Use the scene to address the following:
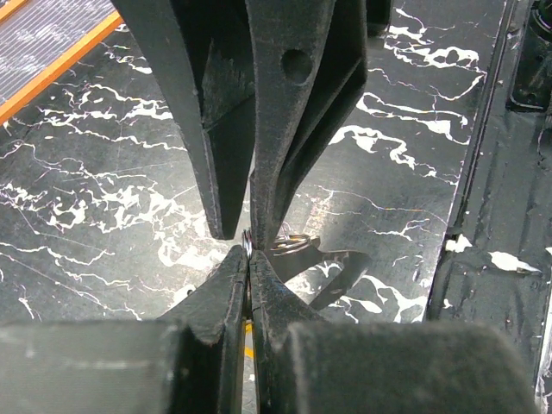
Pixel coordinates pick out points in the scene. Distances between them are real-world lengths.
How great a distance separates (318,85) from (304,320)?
80 millimetres

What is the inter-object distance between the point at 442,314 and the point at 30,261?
0.361 metres

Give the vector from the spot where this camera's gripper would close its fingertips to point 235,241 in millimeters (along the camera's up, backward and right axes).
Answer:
(-10, -162, -22)

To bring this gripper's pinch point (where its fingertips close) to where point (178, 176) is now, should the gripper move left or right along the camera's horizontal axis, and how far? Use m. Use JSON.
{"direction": "left", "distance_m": 0.082}

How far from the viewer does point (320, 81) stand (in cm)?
12.6

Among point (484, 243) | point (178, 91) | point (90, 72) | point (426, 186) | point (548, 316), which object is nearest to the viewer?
point (178, 91)

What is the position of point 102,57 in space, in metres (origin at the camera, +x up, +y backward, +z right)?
(0.182, -0.439, -0.211)

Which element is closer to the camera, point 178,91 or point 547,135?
point 178,91

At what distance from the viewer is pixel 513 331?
0.255m

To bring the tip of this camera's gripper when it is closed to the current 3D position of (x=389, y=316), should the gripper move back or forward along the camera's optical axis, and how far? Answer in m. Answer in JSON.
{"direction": "forward", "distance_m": 0.121}

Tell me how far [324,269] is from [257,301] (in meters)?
0.205

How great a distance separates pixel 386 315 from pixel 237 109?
0.203 metres

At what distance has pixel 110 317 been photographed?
305 millimetres

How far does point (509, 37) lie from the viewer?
347 mm

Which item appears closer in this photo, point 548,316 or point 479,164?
point 548,316

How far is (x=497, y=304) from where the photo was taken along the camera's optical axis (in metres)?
0.264

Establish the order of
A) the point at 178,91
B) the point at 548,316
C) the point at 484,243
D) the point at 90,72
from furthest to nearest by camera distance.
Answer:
the point at 90,72, the point at 484,243, the point at 548,316, the point at 178,91

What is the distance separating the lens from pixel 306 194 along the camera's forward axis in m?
0.319

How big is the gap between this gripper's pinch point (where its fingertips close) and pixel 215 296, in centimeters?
5.7

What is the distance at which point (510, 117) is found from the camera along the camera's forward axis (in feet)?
1.042

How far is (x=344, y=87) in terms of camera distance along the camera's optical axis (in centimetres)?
14.2

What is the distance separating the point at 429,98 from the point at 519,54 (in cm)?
8.4

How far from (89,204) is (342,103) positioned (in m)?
0.299

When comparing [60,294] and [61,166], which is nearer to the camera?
[60,294]

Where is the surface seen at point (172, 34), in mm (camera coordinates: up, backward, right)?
(44, -95, -27)

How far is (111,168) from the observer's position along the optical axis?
368mm

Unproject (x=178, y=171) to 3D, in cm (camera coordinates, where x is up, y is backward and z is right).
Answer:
(3.4, -35.2, -9.4)
